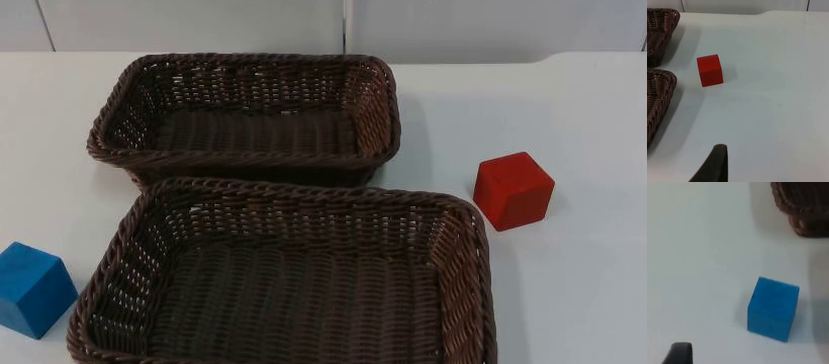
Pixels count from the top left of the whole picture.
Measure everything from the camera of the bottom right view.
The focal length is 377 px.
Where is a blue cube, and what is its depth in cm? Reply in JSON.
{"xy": [773, 308], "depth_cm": 42.1}
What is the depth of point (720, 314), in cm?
47.7
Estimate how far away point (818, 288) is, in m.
0.493
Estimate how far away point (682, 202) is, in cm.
62.6
